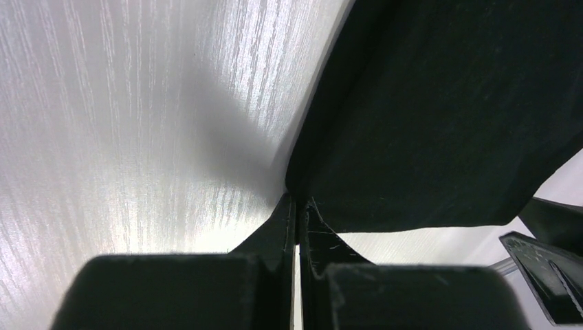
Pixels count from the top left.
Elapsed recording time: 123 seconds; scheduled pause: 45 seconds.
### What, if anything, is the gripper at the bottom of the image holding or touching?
The edge of a black cloth

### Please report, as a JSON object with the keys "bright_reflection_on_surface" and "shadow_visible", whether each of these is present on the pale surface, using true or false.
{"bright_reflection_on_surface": true, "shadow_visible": true}

### What's the camera's distance to the black cloth near (x=440, y=102)? In centimetres, please.
14.5

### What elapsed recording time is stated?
The stated elapsed recording time is 123 seconds.

### Say how far the spot at (x=200, y=212) is from the black cloth near (x=440, y=102). In centimetres, please.
12.5

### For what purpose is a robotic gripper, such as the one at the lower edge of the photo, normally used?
It is normally used to grasp, hold and move objects.

### Checking: how far is the spot at (x=293, y=228) from my camera right now? In centimetres, please.
10.1

